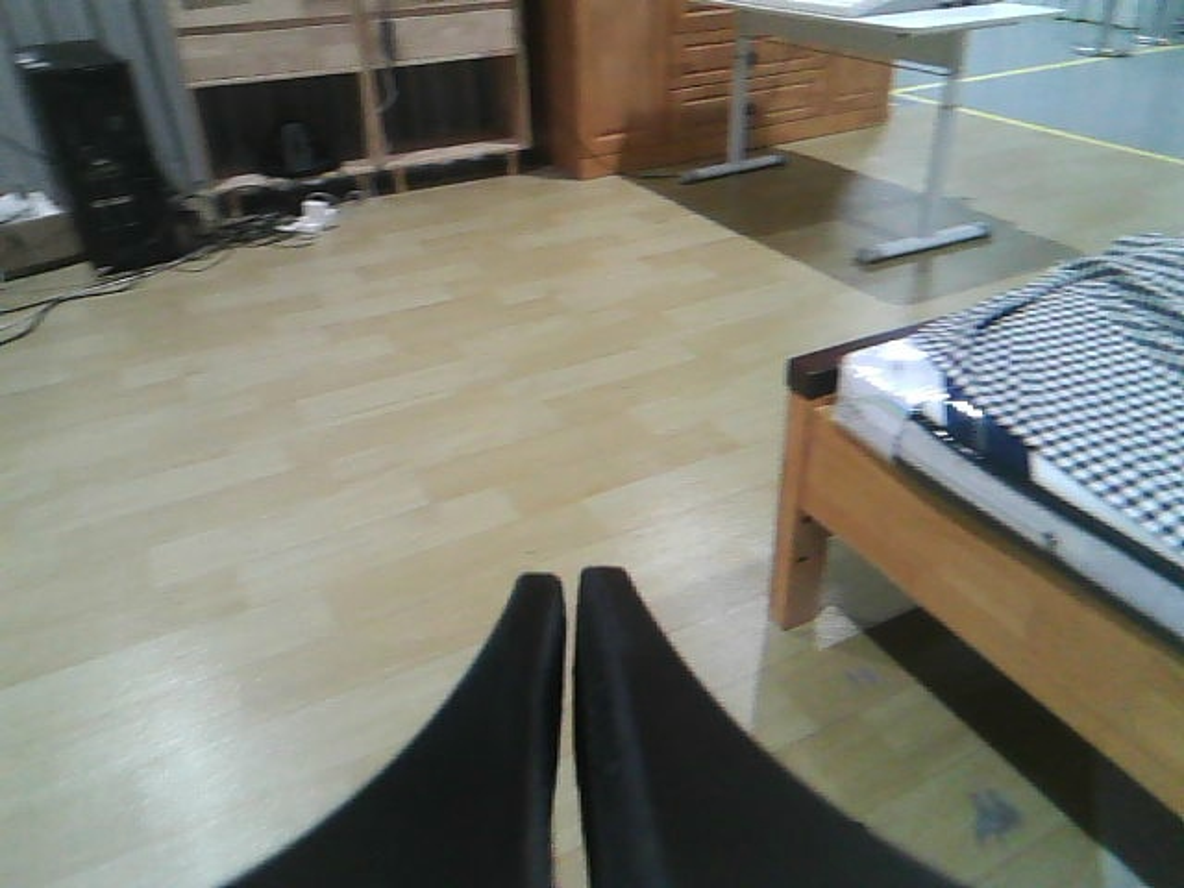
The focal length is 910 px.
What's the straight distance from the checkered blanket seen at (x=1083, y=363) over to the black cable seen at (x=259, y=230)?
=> approx. 267.6 cm
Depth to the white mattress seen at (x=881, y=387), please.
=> approx. 107.9 cm
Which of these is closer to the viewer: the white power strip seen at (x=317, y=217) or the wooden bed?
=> the wooden bed
